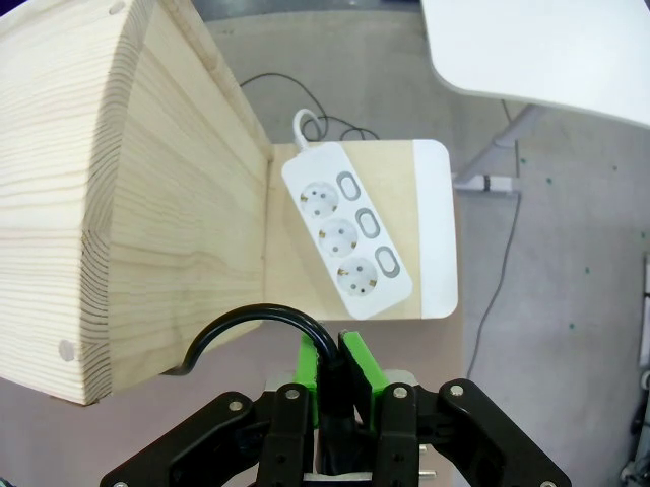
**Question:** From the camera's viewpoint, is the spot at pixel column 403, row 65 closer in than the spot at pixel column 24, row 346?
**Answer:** No

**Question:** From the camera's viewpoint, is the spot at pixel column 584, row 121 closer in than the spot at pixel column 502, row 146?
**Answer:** No

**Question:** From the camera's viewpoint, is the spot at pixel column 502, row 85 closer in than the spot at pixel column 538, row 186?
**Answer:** Yes

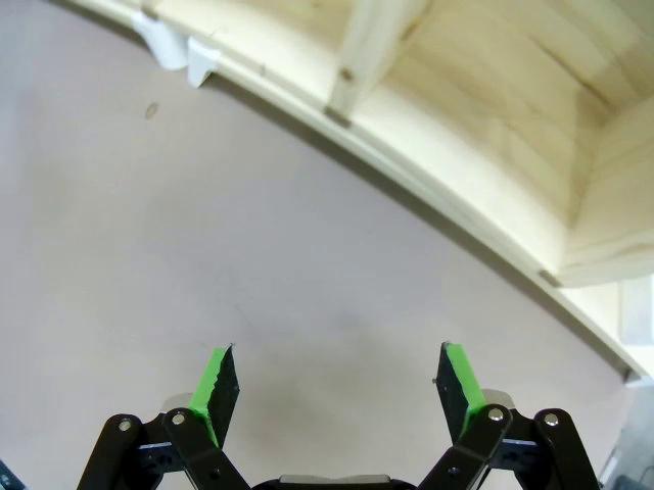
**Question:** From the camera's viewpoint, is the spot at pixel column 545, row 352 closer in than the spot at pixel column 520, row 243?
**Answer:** No

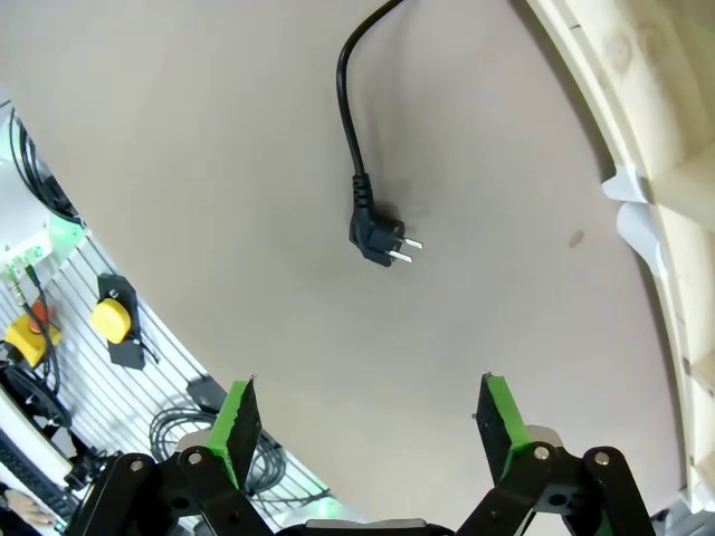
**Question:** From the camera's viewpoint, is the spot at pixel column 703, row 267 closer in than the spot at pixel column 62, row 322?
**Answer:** Yes

